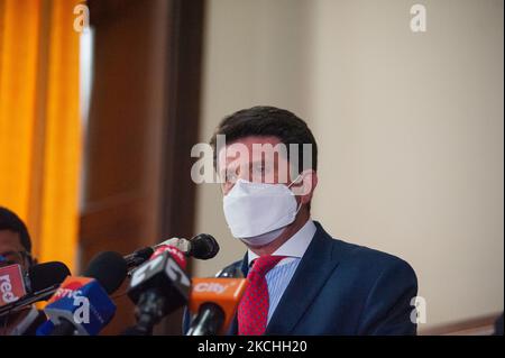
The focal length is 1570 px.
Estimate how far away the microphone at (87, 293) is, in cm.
208.3
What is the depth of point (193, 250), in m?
2.241
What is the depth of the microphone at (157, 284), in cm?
202.0
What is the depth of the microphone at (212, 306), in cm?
205.4
